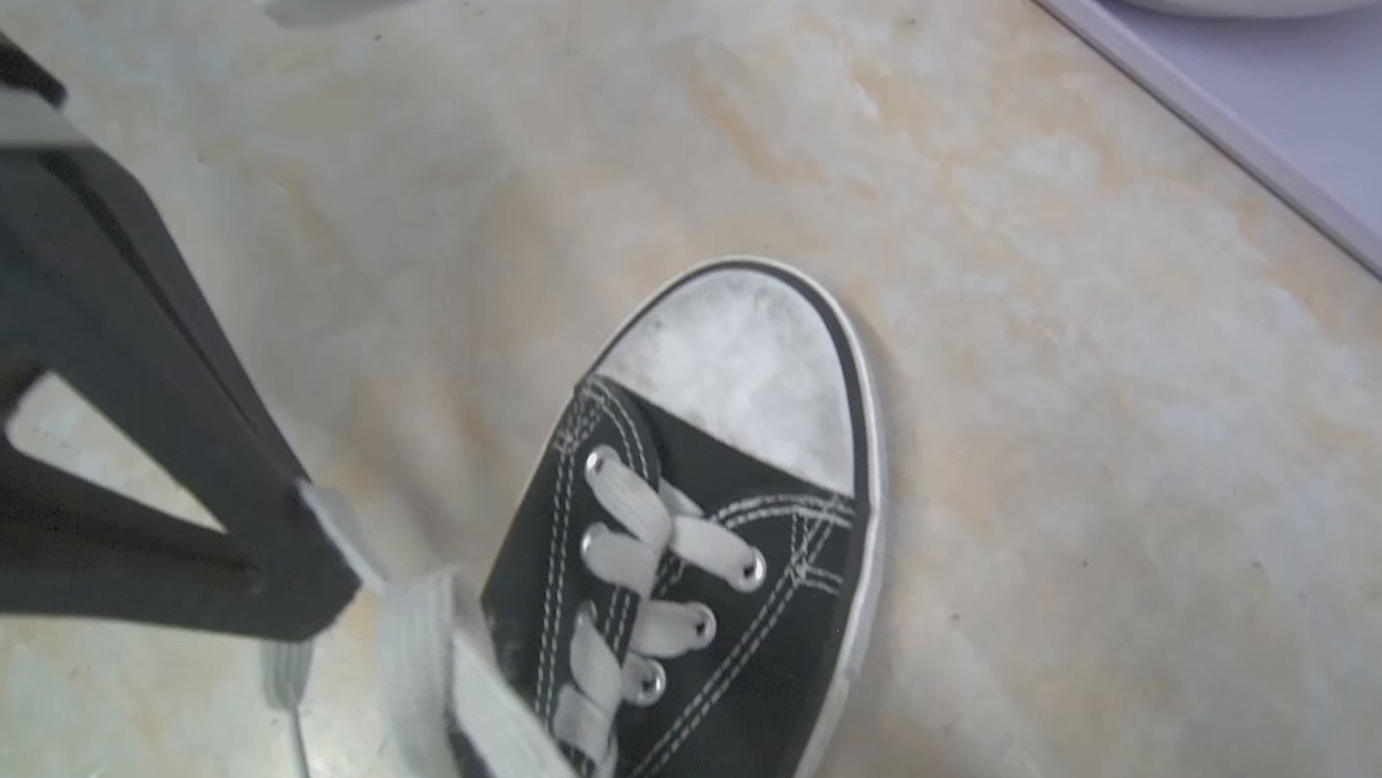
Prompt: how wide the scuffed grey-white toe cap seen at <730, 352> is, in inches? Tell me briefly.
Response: My estimate is 2.2 in.

